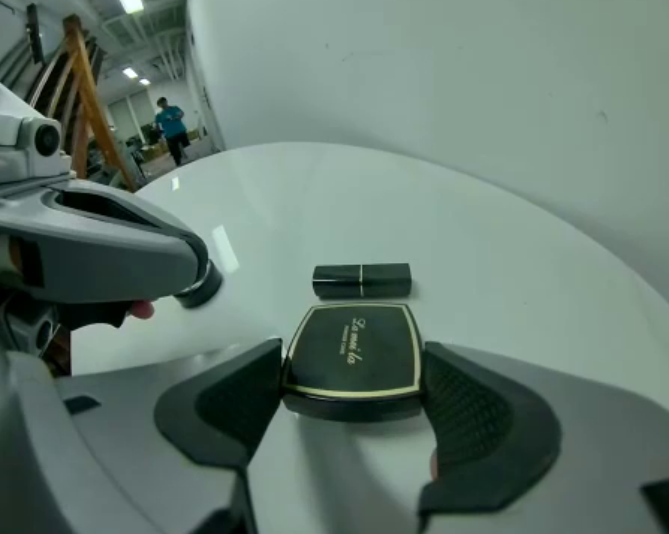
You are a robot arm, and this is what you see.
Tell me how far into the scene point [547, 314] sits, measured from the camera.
The distance between the lens and point [547, 314] is 5.3 in.
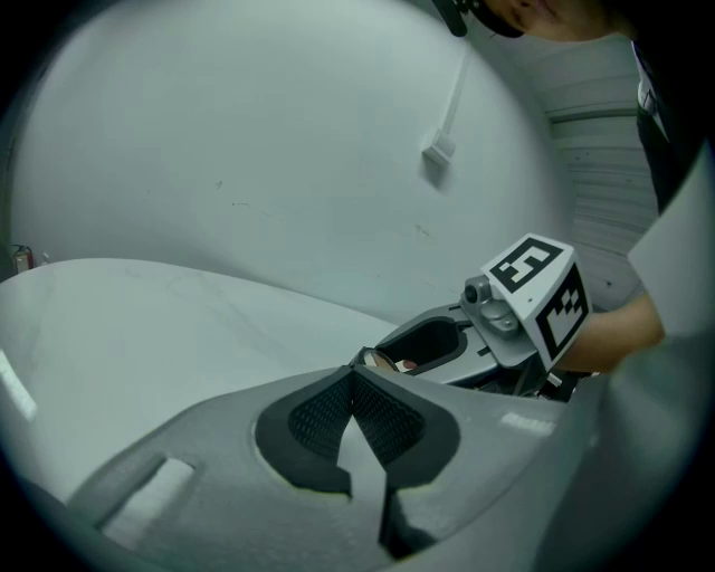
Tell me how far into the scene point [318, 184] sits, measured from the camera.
The distance between the lens and point [318, 184] is 15.8 in.
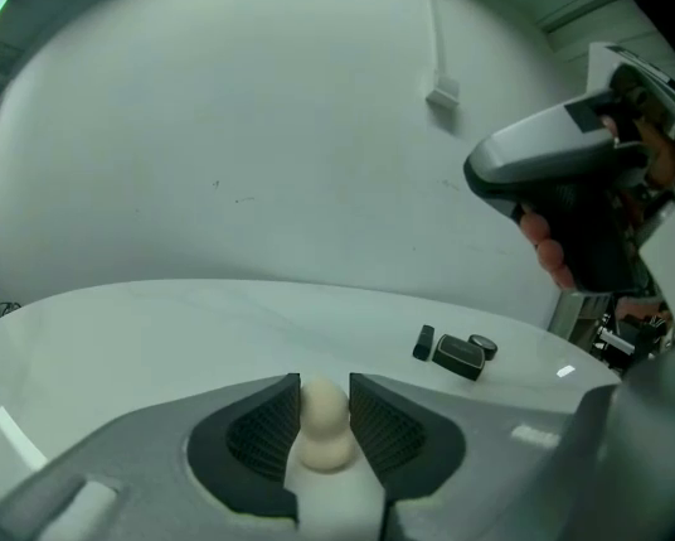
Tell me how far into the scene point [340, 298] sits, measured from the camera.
The distance between the lens and point [340, 298] is 15.9 in.
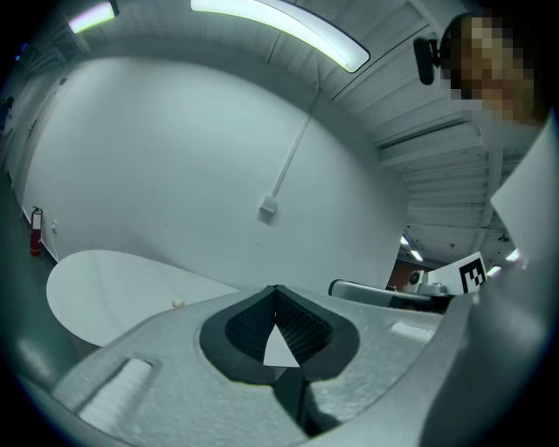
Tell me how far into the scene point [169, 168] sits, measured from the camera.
The distance between the lens and point [169, 168] is 25.5 in.
